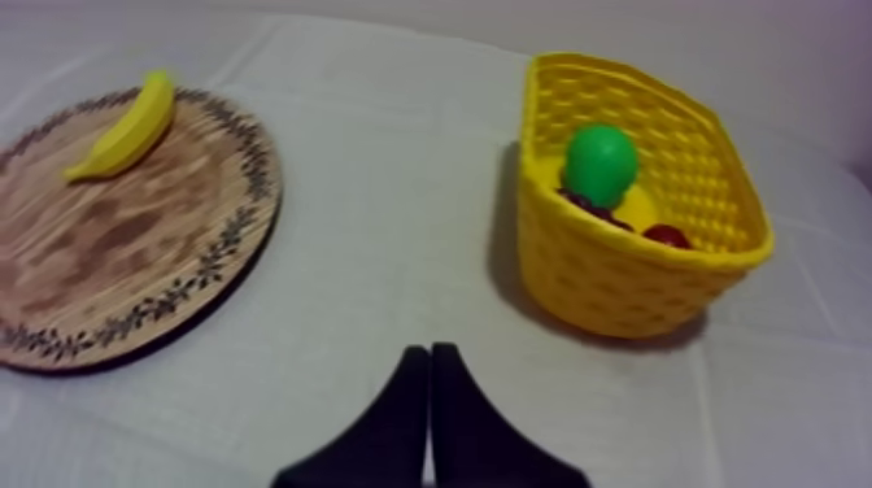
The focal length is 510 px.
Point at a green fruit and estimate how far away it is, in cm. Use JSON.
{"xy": [601, 155], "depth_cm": 37.3}
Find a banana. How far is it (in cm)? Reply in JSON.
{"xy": [129, 139], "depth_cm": 34.0}
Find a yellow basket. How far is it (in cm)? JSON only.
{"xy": [624, 284], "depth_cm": 26.5}
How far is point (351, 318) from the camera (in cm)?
30.5
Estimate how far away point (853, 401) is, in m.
0.327
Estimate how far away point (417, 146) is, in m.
0.436
